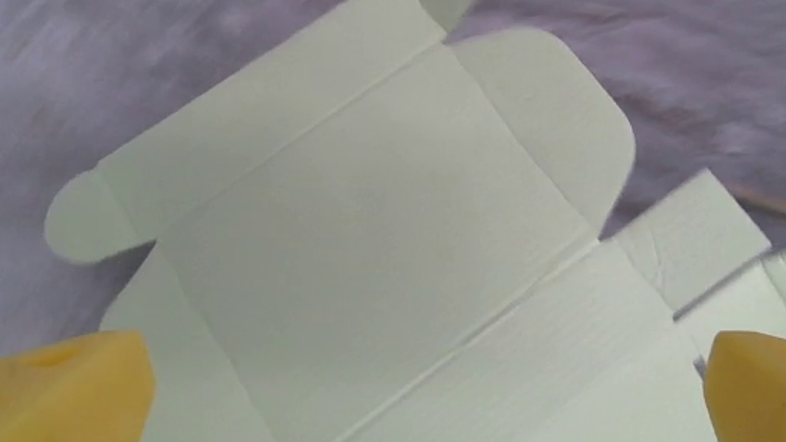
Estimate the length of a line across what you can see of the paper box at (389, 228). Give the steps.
Real size ≈ 27.4 cm
Edges: (46, 228), (756, 228)
Apparent size = 756 - 46 = 710 px
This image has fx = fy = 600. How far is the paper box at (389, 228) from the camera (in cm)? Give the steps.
Distance = focal length · real size / apparent size = 600 · 27.4 / 710 = 23.2 cm
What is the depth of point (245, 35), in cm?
35.8
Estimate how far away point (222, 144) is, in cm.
24.0
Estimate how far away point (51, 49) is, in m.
0.309
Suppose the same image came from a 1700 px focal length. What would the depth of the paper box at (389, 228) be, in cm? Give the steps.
Distance = focal length · real size / apparent size = 1700 · 27.4 / 710 = 65.6 cm
